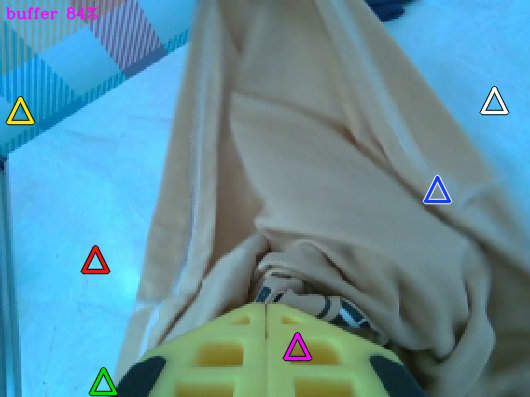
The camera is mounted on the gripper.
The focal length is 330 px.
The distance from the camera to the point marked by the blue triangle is 0.21 metres.
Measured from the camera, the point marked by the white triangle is 0.32 metres away.
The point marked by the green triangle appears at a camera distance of 0.28 metres.
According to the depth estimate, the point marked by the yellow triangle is 0.53 metres from the camera.
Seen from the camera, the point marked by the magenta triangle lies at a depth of 0.07 metres.
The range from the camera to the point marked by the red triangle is 0.36 metres.
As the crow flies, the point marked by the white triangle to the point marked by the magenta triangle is 0.36 metres.
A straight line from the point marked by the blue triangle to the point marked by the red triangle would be 0.34 metres long.
